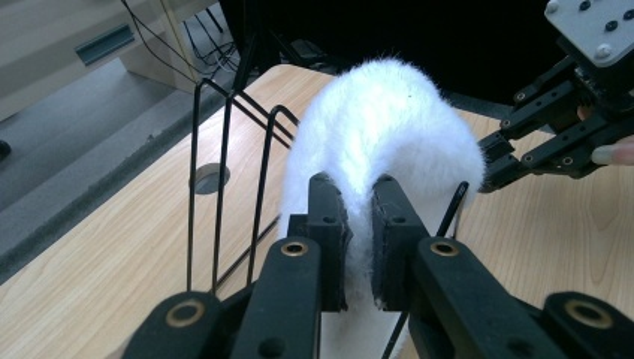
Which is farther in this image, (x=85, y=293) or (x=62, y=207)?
(x=62, y=207)

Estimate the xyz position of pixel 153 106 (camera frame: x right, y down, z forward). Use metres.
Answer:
(-0.759, -0.337, 1.495)

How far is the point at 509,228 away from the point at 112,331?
0.367 m

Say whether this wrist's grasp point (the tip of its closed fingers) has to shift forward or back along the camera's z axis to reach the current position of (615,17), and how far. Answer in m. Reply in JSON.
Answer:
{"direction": "forward", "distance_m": 0.036}

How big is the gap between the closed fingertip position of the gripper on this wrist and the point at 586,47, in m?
0.148

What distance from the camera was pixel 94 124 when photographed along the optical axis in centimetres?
144.2

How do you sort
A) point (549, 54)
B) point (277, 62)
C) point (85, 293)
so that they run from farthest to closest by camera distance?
1. point (277, 62)
2. point (549, 54)
3. point (85, 293)

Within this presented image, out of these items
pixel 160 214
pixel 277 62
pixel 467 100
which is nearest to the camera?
pixel 160 214

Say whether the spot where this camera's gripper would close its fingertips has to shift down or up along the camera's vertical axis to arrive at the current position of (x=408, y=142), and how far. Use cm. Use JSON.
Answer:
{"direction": "up", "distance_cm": 2.1}

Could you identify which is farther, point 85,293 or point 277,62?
point 277,62

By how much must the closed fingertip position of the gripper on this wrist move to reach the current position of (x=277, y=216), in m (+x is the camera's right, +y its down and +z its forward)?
(-0.051, 0.030, 0.225)

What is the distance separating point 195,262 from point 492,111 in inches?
48.68

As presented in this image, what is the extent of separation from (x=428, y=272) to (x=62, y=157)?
1648 millimetres

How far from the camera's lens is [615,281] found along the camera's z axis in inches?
10.42

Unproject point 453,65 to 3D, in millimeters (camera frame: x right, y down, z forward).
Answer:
(505, -425, 1196)

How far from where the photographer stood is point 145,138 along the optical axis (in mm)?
1353

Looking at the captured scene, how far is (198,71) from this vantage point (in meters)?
1.512

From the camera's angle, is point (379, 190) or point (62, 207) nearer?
point (379, 190)

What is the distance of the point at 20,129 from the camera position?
4.805 feet

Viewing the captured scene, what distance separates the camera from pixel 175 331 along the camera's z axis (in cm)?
5.1

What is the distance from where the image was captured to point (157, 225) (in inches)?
13.54

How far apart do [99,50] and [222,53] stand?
702 millimetres

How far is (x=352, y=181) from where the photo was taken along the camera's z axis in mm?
99

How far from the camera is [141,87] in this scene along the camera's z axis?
63.38 inches

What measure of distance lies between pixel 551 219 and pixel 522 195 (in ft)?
0.109

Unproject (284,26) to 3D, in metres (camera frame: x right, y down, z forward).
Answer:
(-0.154, -0.726, 1.528)

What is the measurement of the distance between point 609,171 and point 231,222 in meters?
0.398
